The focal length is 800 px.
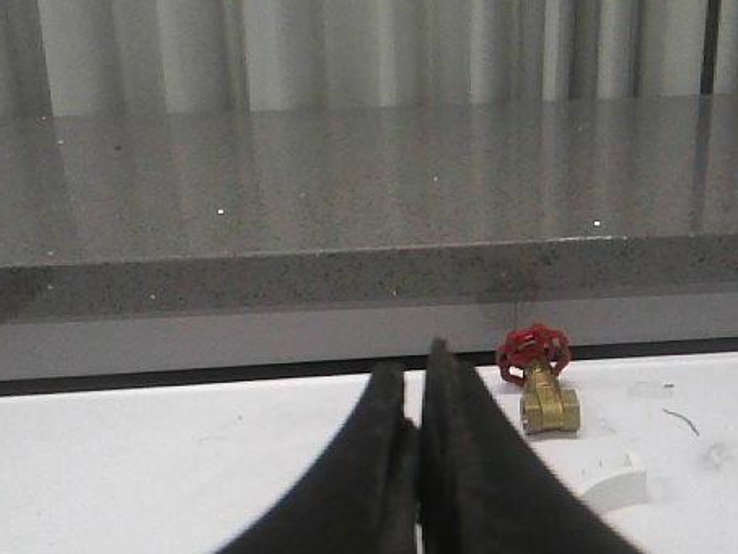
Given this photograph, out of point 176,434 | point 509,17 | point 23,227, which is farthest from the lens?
point 509,17

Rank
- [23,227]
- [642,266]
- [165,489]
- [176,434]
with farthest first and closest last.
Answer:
[23,227] > [642,266] > [176,434] > [165,489]

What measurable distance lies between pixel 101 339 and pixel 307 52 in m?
0.67

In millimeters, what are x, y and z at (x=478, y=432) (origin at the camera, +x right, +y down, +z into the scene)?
(13, 19, 97)

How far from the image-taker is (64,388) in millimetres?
598

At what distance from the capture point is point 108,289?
571 mm

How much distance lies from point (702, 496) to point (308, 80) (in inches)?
34.36

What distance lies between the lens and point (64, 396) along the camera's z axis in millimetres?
582

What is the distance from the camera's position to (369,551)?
7.2 cm

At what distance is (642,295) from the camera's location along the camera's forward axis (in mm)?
574

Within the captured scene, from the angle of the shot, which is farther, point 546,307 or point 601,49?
point 601,49

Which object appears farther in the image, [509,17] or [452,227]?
[509,17]

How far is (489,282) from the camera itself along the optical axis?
1.874ft

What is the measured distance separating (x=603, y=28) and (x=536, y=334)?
2.429 feet

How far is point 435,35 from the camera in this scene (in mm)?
1146

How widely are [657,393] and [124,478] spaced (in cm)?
34.2

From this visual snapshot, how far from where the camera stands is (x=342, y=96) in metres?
1.18

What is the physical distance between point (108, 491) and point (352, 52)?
0.82 metres

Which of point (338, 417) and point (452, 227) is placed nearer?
point (338, 417)

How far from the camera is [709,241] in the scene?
554mm

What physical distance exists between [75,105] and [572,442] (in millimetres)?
904

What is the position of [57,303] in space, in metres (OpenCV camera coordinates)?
(-0.214, 0.018, 0.575)

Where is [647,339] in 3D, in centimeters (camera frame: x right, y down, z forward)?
(20.9, 4.7, 59.0)
